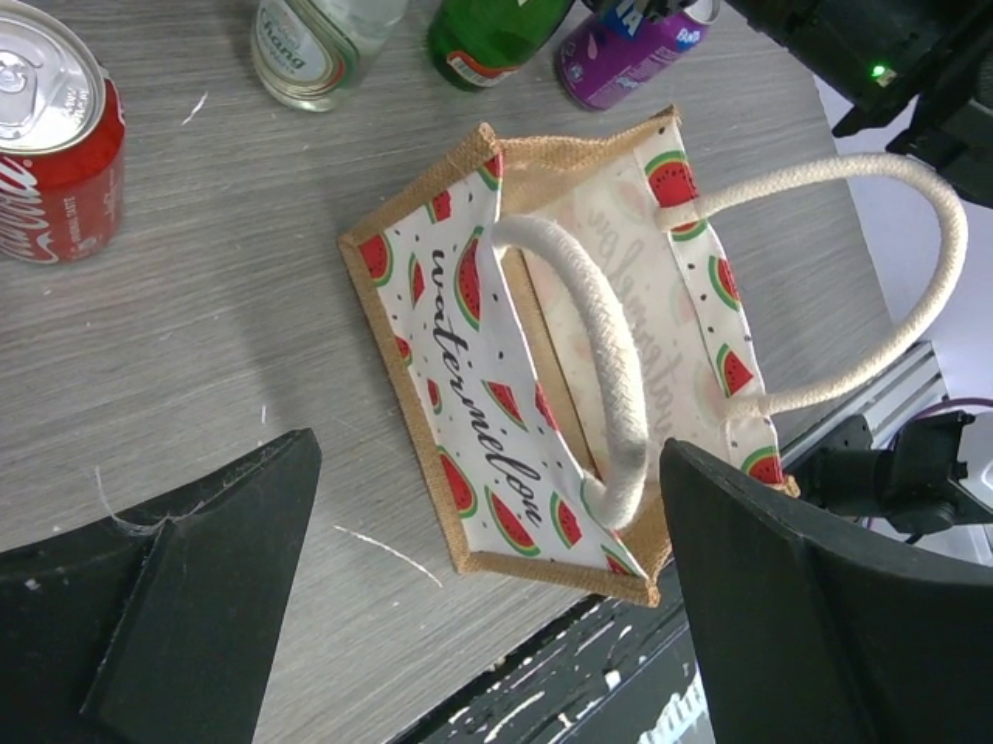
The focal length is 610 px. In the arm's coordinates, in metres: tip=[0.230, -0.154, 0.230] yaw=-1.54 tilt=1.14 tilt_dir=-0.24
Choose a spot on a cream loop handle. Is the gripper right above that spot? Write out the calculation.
Cream loop handle: pixel (846, 166)
Spot straight below the gripper: (288, 466)
Error right in the picture: about 0.192 m
Error up in the picture: about 0.135 m
Picture right, in the arm's axes = (cos(yaw), sin(yaw)) = (cos(-1.54), sin(-1.54)) = (0.031, -1.000)
Picture up, in the arm's axes = (-sin(yaw), cos(yaw)) = (1.000, 0.031)
Move = error right * picture right + error up * picture up = 0.192 * (0.031, -1.000) + 0.135 * (1.000, 0.031) = (0.141, -0.188) m
Target = tip + move = (0.230, -0.154) + (0.141, -0.188) = (0.371, -0.342) m
Length of the move = sqrt(0.141^2 + (-0.188)^2) = 0.235 m
Lined up (within 0.02 m)? 0.235 >= 0.02, so no
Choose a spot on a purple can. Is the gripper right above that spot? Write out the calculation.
Purple can: pixel (618, 50)
Spot straight below the gripper: (288, 466)
Error right in the picture: about 0.192 m
Error up in the picture: about 0.295 m
Picture right, in the arm's axes = (cos(yaw), sin(yaw)) = (cos(-1.54), sin(-1.54)) = (0.031, -1.000)
Picture up, in the arm's axes = (-sin(yaw), cos(yaw)) = (1.000, 0.031)
Move = error right * picture right + error up * picture up = 0.192 * (0.031, -1.000) + 0.295 * (1.000, 0.031) = (0.301, -0.183) m
Target = tip + move = (0.230, -0.154) + (0.301, -0.183) = (0.531, -0.337) m
Length of the move = sqrt(0.301^2 + (-0.183)^2) = 0.352 m
Lined up (within 0.02 m)? 0.352 >= 0.02, so no
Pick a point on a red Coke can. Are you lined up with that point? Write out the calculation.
Red Coke can: pixel (59, 104)
Spot straight below the gripper: (288, 466)
Error right in the picture: about -0.109 m
Error up in the picture: about 0.114 m
Picture right, in the arm's axes = (cos(yaw), sin(yaw)) = (cos(-1.54), sin(-1.54)) = (0.031, -1.000)
Picture up, in the arm's axes = (-sin(yaw), cos(yaw)) = (1.000, 0.031)
Move = error right * picture right + error up * picture up = -0.109 * (0.031, -1.000) + 0.114 * (1.000, 0.031) = (0.111, 0.113) m
Target = tip + move = (0.230, -0.154) + (0.111, 0.113) = (0.341, -0.041) m
Length of the move = sqrt(0.111^2 + 0.113^2) = 0.158 m
Lined up (within 0.02 m)? 0.158 >= 0.02, so no
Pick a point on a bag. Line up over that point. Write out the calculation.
Bag: pixel (512, 326)
Spot straight below the gripper: (288, 466)
Error right in the picture: about 0.056 m
Error up in the picture: about 0.054 m
Picture right, in the arm's axes = (cos(yaw), sin(yaw)) = (cos(-1.54), sin(-1.54)) = (0.031, -1.000)
Picture up, in the arm's axes = (-sin(yaw), cos(yaw)) = (1.000, 0.031)
Move = error right * picture right + error up * picture up = 0.056 * (0.031, -1.000) + 0.054 * (1.000, 0.031) = (0.056, -0.054) m
Target = tip + move = (0.230, -0.154) + (0.056, -0.054) = (0.286, -0.208) m
Length of the move = sqrt(0.056^2 + (-0.054)^2) = 0.078 m
Already lined up (within 0.02 m)? 0.078 >= 0.02, so no
